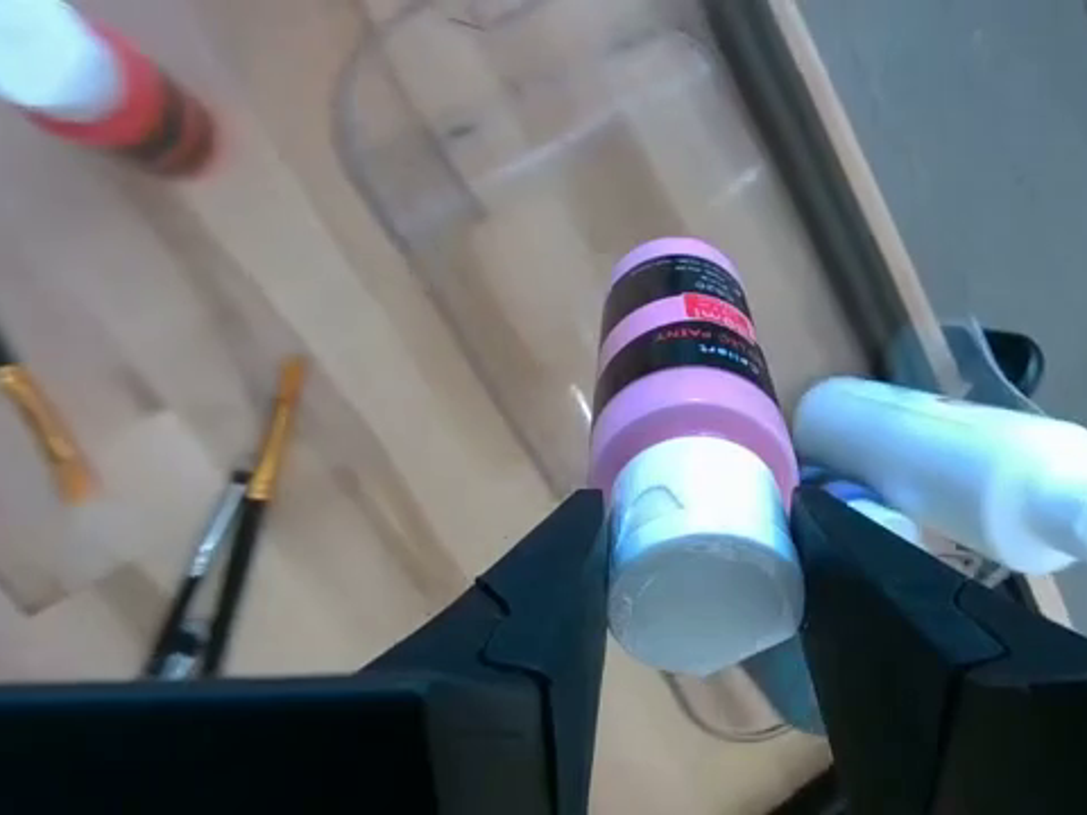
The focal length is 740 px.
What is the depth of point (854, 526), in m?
0.092
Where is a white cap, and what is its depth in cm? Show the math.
Location: (705, 578)
Endpoints: (706, 438), (706, 673)
Size in pixels = 673 - 438 = 235 px
Actual size: about 3.2 cm
Distance from the camera = focal length * actual size / size in pixels = 740 * 3.2 / 235 = 10.1 cm
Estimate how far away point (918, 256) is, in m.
0.353
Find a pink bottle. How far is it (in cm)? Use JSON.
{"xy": [696, 472], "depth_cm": 9.8}
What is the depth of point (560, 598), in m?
0.072
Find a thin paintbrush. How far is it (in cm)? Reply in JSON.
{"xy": [16, 383], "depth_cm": 27.1}
